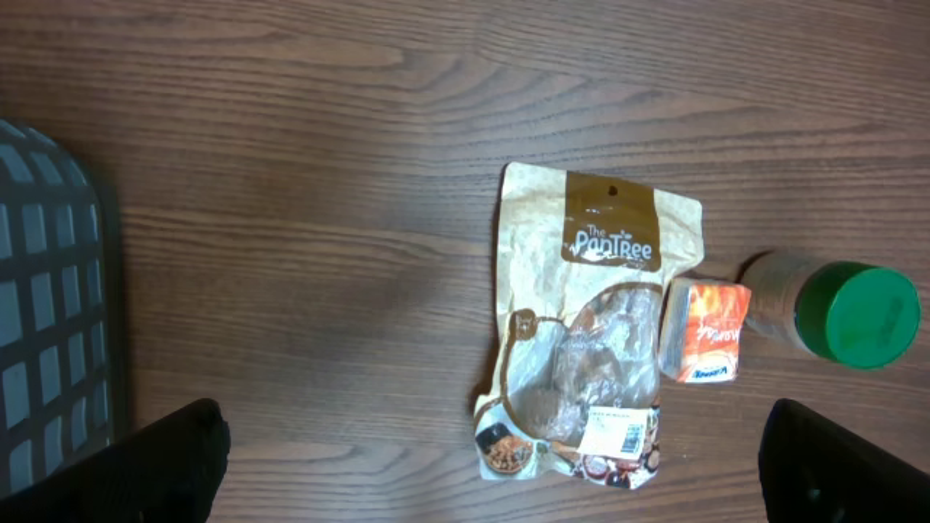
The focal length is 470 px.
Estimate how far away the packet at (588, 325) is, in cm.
33.6
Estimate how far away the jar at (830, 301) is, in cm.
30.4
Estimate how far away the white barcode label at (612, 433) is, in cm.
34.5
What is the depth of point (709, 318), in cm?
33.4
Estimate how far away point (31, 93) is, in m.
0.294
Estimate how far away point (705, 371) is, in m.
0.341
